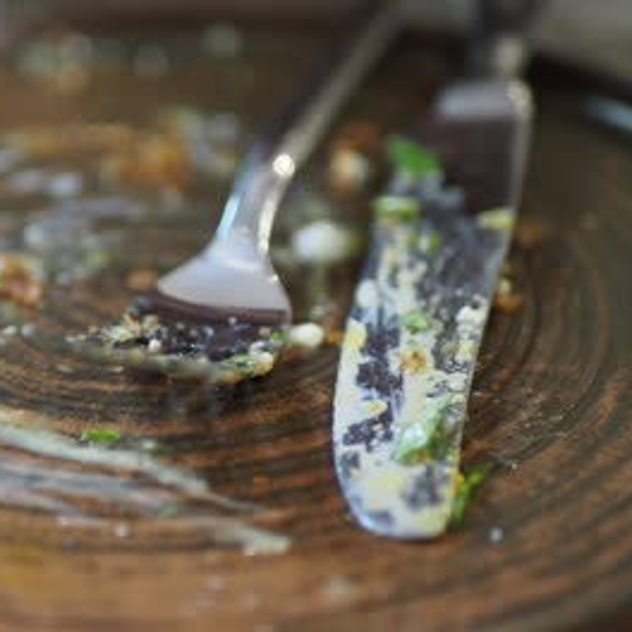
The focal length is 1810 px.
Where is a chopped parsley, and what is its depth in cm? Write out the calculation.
Position in the image: (468, 489)
Endpoints: (451, 525), (482, 463)
Size in the image = sqrt((482 - 451)^2 + (525 - 463)^2) = 69 px
True size: about 1.0 cm
Depth = focal length * true size / size in the image = 1810 * 1.0 / 69 = 26.2 cm
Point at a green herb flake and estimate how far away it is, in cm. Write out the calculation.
Position in the image: (422, 436)
Endpoints: (400, 463), (451, 398)
Size in the image = sqrt((451 - 400)^2 + (463 - 398)^2) = 83 px
True size: about 1.2 cm
Depth = focal length * true size / size in the image = 1810 * 1.2 / 83 = 26.2 cm
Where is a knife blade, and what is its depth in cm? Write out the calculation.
Position in the image: (429, 307)
Endpoints: (377, 532), (487, 77)
Size in the image = sqrt((487 - 377)^2 + (532 - 77)^2) = 468 px
True size: about 7.8 cm
Depth = focal length * true size / size in the image = 1810 * 7.8 / 468 = 30.2 cm
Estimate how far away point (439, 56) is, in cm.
39.5
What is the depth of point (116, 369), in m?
0.30
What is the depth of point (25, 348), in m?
0.31
